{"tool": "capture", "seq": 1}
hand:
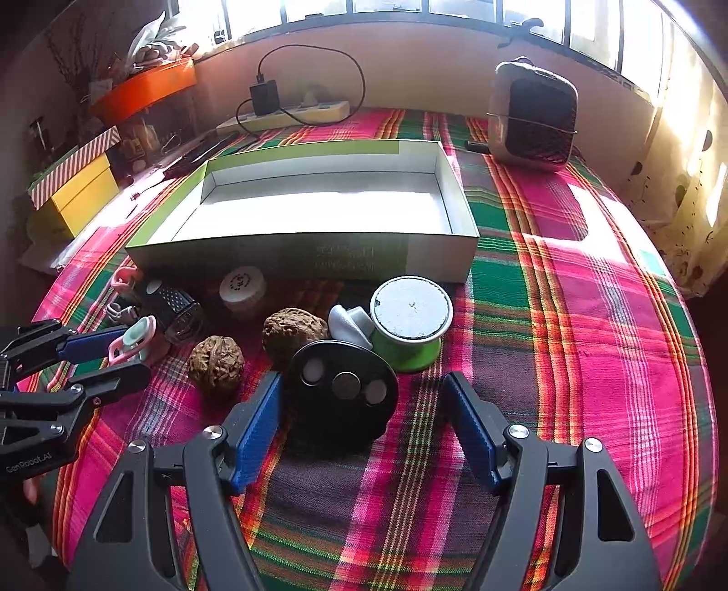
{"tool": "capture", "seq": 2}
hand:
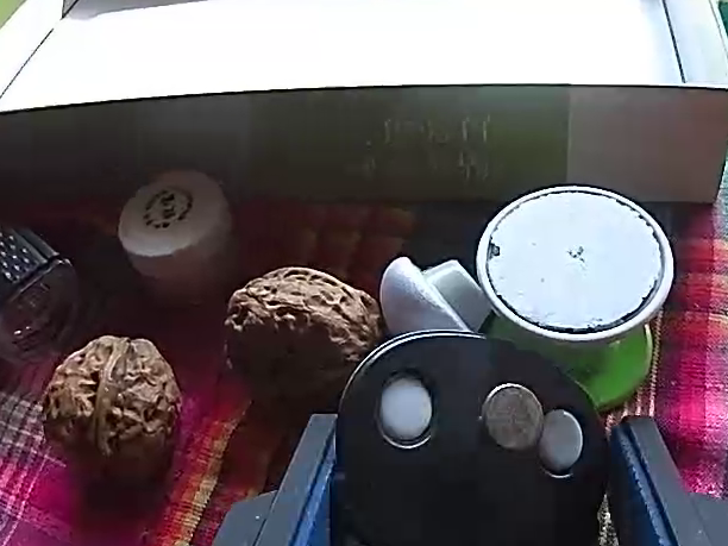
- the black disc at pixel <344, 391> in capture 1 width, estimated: 46 millimetres
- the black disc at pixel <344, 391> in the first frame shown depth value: 106 millimetres
